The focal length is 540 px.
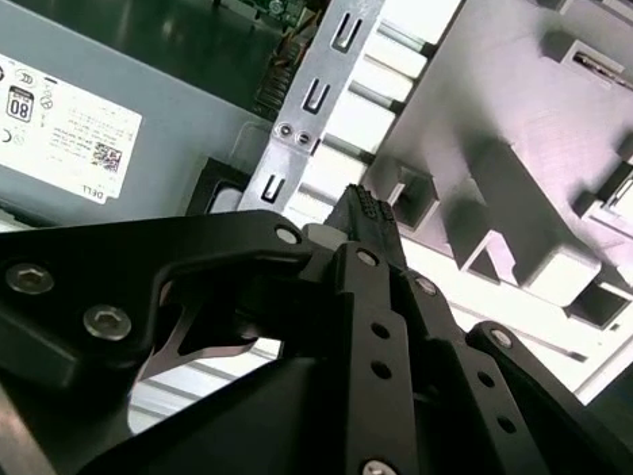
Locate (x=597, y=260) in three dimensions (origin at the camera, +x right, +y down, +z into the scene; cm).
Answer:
(12.8, 1.1, 24.1)

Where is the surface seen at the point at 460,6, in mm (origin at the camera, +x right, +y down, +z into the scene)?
(86, -138, 322)

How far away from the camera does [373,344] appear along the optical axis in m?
0.089

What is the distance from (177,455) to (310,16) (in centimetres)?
24.4

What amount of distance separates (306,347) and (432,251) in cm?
31.5

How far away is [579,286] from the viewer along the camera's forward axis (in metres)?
0.245

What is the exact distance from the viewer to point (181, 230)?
4.05 inches

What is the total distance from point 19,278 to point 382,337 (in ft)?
0.193

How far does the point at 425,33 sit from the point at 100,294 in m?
0.301

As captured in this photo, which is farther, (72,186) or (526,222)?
(526,222)

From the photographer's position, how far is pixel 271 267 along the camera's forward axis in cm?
11.2

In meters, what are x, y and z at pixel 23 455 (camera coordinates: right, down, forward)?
(-0.039, 0.029, 0.070)

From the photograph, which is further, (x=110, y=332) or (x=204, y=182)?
(x=204, y=182)

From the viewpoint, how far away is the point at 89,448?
0.229 feet

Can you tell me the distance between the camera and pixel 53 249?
8.4 cm

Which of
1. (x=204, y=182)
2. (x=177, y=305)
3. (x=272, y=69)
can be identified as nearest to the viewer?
(x=177, y=305)

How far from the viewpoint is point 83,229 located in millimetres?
91

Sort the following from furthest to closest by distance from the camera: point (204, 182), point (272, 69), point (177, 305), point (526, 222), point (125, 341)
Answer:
point (526, 222) > point (272, 69) > point (204, 182) > point (177, 305) > point (125, 341)

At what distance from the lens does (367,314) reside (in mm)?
97

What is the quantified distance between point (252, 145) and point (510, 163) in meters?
0.195

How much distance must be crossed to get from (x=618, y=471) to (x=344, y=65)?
13.4 centimetres

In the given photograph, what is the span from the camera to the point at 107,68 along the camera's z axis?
0.625ft

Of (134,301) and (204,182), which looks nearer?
(134,301)
